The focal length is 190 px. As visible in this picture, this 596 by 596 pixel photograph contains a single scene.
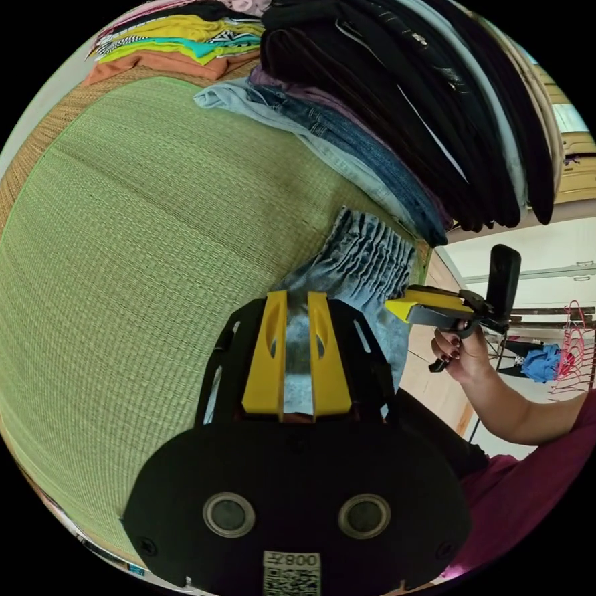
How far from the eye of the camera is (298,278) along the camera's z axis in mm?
276

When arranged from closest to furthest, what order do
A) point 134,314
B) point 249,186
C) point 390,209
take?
point 134,314 < point 249,186 < point 390,209

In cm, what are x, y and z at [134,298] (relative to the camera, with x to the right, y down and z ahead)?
(-22.5, -0.1, 20.1)

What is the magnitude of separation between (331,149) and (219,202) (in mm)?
235

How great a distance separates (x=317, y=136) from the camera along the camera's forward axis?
0.26 metres

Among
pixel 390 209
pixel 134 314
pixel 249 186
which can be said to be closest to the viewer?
pixel 134 314

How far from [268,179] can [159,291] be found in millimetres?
244

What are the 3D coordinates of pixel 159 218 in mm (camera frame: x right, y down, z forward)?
(-200, -116, 214)

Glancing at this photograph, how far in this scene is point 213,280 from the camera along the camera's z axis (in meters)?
0.25

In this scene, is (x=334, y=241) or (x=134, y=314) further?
(x=334, y=241)

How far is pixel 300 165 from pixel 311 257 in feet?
0.60

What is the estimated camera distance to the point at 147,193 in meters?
0.20

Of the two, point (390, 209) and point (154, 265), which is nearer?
point (154, 265)

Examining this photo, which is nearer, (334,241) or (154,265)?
(154,265)

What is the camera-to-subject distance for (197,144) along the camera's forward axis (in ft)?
0.75

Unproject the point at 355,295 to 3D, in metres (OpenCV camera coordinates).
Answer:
(0.094, -0.005, 0.300)

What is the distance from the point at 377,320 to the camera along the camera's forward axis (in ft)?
1.05

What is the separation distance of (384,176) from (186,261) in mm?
366

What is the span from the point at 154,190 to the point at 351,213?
0.33 meters

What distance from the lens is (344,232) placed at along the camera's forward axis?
1.003 ft

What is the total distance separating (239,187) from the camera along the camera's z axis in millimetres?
261

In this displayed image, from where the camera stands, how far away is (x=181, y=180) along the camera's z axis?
8.84 inches

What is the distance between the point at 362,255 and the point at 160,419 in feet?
1.39
